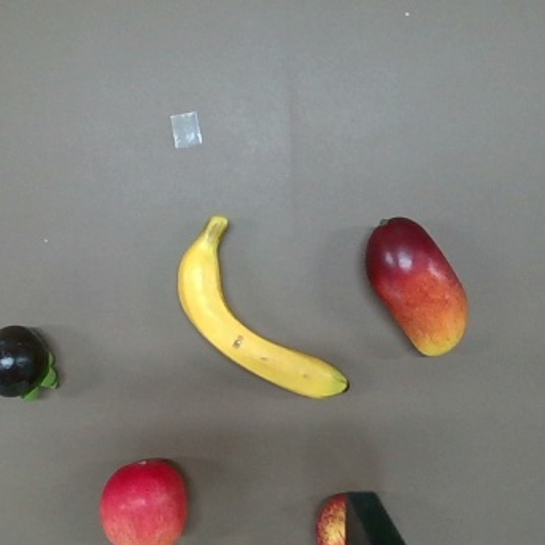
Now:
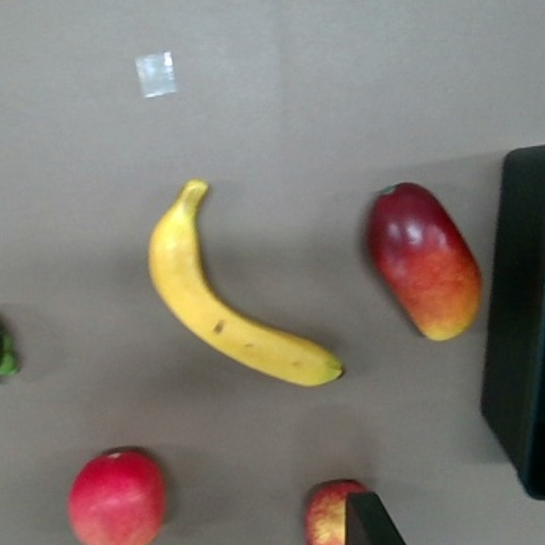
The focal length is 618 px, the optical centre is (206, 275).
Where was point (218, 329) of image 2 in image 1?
[237, 344]
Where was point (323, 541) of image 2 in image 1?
[332, 542]
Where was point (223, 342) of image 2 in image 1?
[241, 355]
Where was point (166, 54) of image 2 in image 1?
[194, 113]
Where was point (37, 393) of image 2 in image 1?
[75, 405]
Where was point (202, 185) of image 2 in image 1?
[224, 219]
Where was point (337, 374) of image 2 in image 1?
[343, 387]
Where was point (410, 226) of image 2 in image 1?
[402, 252]
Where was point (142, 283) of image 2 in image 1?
[171, 306]
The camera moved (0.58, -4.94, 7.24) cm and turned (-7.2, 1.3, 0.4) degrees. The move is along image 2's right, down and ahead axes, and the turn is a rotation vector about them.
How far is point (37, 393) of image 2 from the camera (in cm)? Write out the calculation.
In image 1: (75, 405)
Lens distortion: small
Corrected for the turn = (75, 405) rotated by (7.2, -1.3, -0.4) degrees = (63, 327)
Parallax in y = 327 - 393 = -66 px
Pixels from centre = 327 - 275 = 52 px
Depth = (focal length · move down - pixels from centre · move ahead) / parallax = (618 · (-4.94) - 52 · 7.24) / (-66) = (-3052.92 - 376.48) / (-66) = -3429.4 / (-66) = 52.0 cm
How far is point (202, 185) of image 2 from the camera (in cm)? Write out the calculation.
In image 1: (224, 219)
Lens distortion: small
Corrected for the turn = (224, 219) rotated by (7.2, -1.3, -0.4) degrees = (209, 139)
Parallax in y = 139 - 185 = -46 px
Pixels from centre = 139 - 275 = -136 px
Depth = (focal length · move down - pixels from centre · move ahead) / parallax = (618 · (-4.94) - (-136) · 7.24) / (-46) = (-3052.92 - (-984.64)) / (-46) = -2068.28 / (-46) = 45.0 cm
